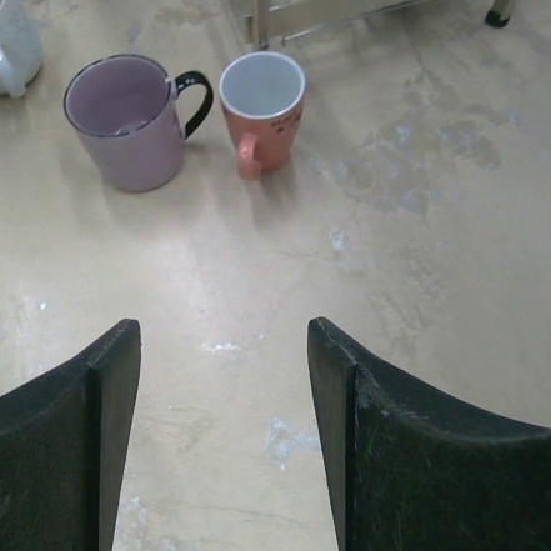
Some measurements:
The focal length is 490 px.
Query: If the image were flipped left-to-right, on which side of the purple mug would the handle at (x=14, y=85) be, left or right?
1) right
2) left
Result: 1
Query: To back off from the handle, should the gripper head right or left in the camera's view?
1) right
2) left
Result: 1
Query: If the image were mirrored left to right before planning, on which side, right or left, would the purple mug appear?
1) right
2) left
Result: 1
